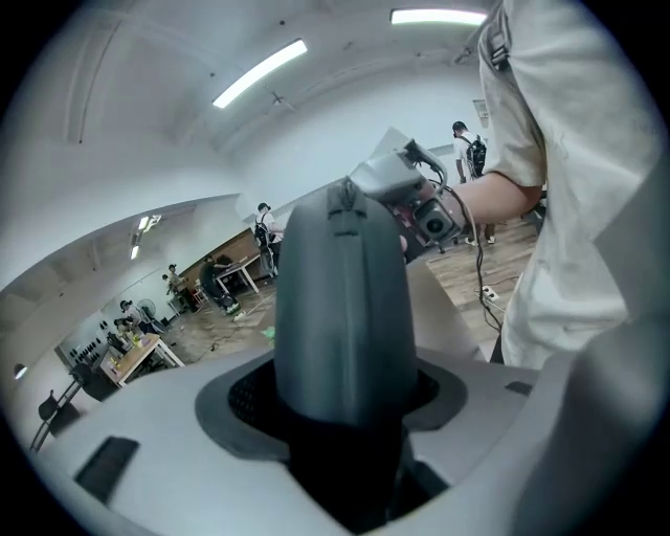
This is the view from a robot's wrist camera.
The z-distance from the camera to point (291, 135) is 2.36 m.
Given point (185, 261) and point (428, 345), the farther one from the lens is point (185, 261).
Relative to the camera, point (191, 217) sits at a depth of 3.58 m.
